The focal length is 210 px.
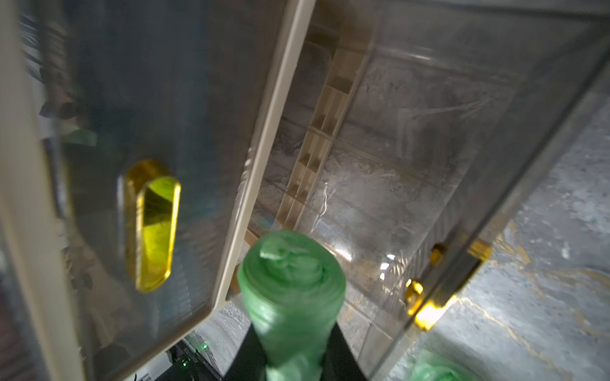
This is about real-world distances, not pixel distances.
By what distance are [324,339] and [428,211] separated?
0.110m

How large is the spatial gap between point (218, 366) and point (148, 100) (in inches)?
17.13

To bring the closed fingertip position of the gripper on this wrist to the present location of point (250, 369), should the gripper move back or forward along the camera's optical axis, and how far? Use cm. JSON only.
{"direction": "back", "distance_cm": 3.7}

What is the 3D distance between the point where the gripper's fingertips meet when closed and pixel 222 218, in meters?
0.056

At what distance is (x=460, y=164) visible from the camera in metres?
0.126

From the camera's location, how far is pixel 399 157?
0.145 meters

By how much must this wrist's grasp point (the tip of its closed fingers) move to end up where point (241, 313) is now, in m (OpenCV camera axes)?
(-0.074, 0.111, 0.196)

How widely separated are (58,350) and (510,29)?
0.230 m

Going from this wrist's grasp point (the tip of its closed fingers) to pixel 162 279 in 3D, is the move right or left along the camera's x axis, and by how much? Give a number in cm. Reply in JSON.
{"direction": "left", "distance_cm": 5.3}

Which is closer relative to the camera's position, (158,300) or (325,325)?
(325,325)

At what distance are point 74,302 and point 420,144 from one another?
0.588 feet

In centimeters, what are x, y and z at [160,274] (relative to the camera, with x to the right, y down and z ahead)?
(-5.3, 3.2, 8.3)

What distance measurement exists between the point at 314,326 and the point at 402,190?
111 mm

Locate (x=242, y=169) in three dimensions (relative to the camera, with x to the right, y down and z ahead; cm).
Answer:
(-2.7, -0.8, 10.6)

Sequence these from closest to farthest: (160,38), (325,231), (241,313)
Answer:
1. (160,38)
2. (325,231)
3. (241,313)

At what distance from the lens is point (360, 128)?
0.512 ft

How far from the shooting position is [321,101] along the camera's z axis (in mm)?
167

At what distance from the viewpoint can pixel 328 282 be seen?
0.072 metres

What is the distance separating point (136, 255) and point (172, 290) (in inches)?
1.95

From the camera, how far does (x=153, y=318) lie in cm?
11.1

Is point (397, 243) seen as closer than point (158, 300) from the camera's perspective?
No

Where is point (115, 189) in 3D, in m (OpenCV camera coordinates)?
(-0.057, 0.001, 0.068)

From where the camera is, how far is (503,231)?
121 mm

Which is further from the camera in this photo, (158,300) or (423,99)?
(423,99)

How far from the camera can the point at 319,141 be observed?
6.92 inches

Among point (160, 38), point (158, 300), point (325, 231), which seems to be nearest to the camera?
point (160, 38)

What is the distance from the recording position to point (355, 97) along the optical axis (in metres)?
0.154
